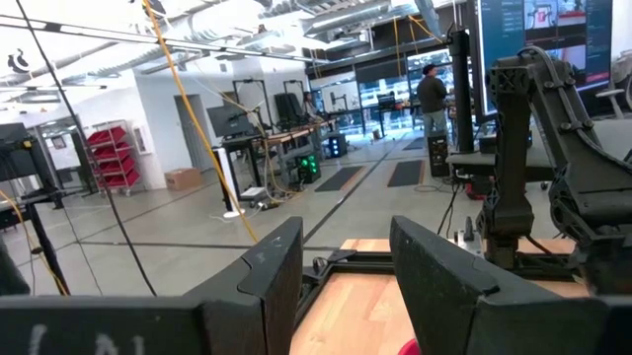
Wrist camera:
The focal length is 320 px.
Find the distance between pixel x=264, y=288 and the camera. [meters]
About 0.061 m
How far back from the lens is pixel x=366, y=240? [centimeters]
About 90.4 cm
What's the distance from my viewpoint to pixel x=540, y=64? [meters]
About 0.428 m
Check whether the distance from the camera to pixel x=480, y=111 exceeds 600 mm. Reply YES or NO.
YES
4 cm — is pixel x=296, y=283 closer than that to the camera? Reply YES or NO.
NO
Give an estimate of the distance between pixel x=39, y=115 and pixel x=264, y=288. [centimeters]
About 751.7 cm
